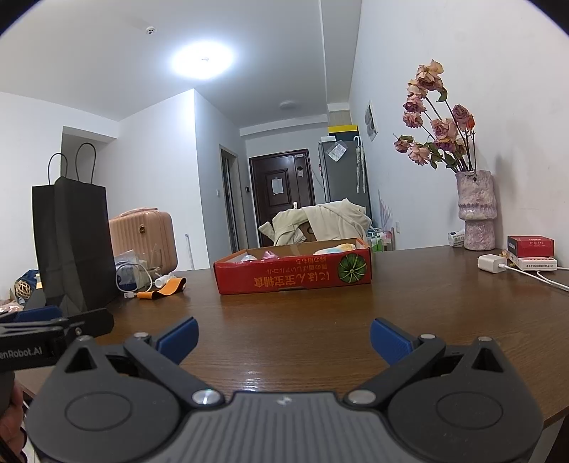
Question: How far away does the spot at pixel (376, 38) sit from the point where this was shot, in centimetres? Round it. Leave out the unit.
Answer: 133

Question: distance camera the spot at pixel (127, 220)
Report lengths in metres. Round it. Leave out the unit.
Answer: 0.77

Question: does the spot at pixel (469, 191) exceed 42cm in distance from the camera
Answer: Yep

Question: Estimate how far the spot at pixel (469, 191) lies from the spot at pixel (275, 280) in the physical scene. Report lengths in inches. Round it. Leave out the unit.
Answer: 24

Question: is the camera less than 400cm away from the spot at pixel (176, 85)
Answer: Yep

